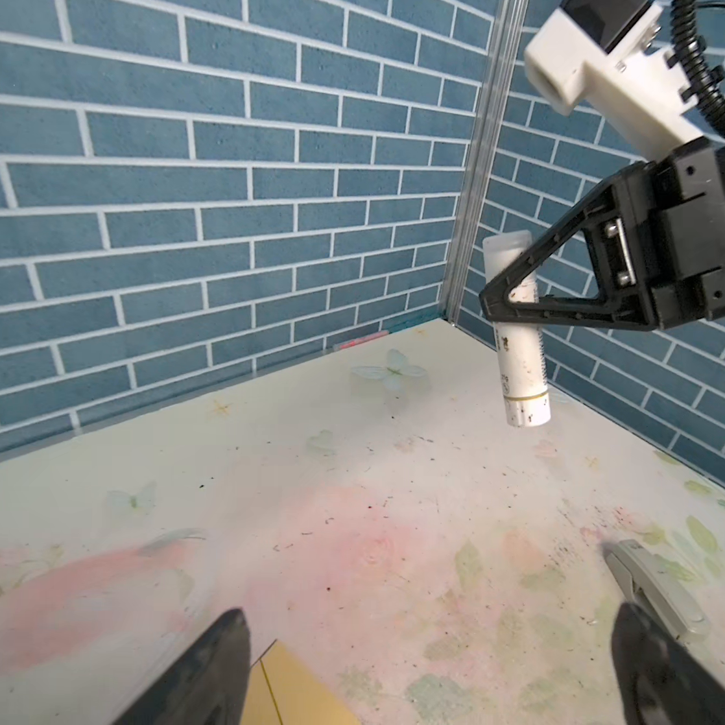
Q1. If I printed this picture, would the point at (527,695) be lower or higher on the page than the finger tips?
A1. Lower.

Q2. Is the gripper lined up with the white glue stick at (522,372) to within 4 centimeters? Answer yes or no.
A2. No.

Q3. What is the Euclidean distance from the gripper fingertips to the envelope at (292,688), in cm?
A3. 29.8

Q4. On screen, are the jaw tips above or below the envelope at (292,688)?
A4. Above.

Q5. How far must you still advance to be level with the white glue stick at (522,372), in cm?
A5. 15.1

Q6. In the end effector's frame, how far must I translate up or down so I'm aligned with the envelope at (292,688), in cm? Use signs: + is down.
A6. 25.0

